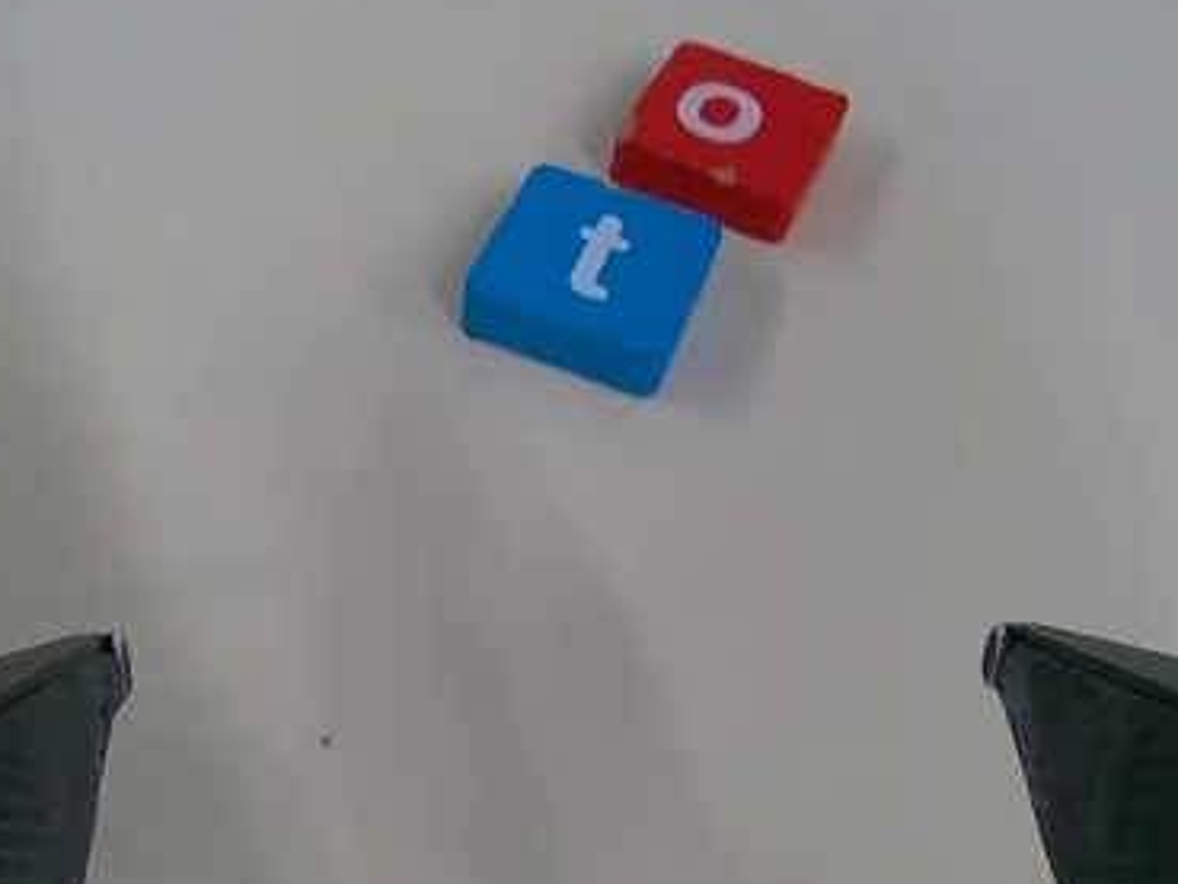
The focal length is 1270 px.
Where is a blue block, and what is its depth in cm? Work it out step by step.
Position in the image: (589, 282)
Opposite edges: (491, 241), (689, 312)
Span in pixels = √((689 − 491)² + (312 − 241)²) = 210 px
Real span ≈ 3.2 cm
Depth = focal length × real span / span in pixels = 1270 × 3.2 / 210 = 19.4 cm
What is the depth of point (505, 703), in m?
0.159
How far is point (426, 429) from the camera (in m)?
0.183
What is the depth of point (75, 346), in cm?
19.0
